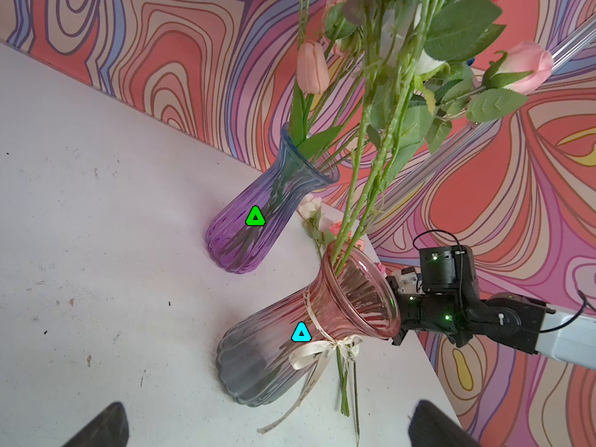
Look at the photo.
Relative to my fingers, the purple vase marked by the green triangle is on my left.
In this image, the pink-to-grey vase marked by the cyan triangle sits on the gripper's right.
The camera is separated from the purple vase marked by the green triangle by 43cm.
